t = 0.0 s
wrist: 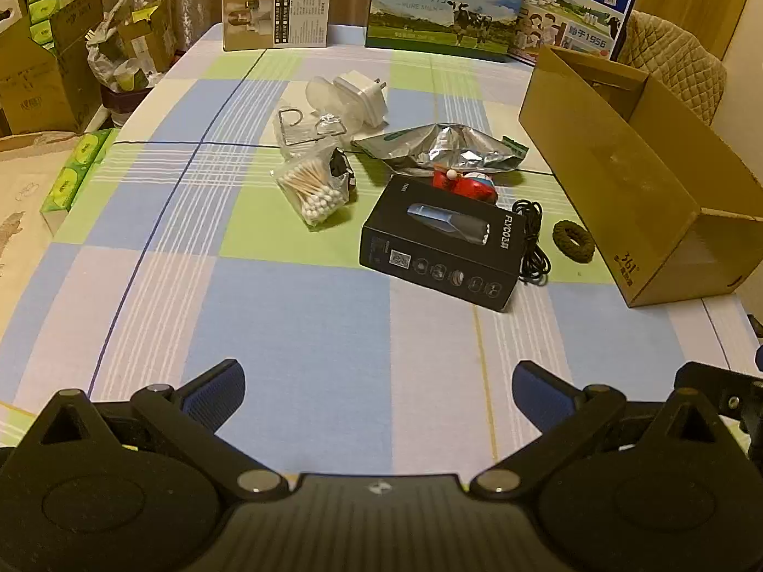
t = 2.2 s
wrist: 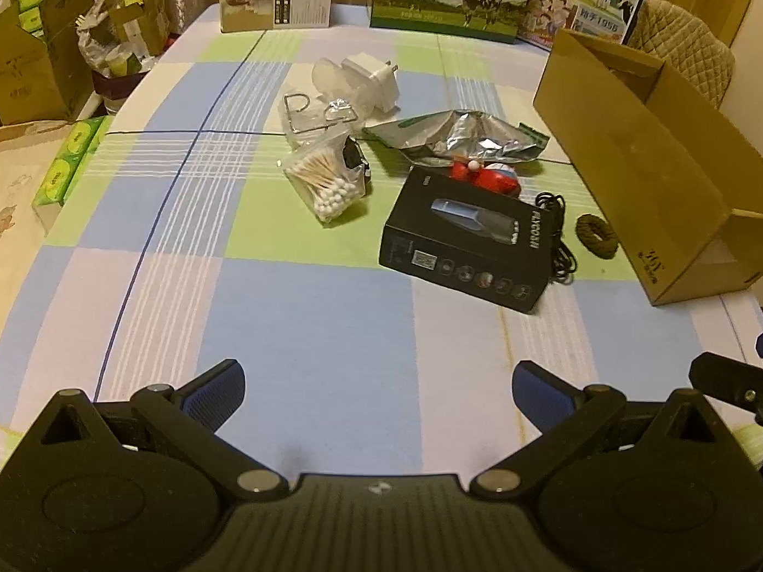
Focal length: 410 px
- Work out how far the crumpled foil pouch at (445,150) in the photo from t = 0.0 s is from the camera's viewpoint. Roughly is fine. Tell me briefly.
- About 43 cm from the camera.
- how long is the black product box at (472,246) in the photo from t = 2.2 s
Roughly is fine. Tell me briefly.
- 12 cm or so.
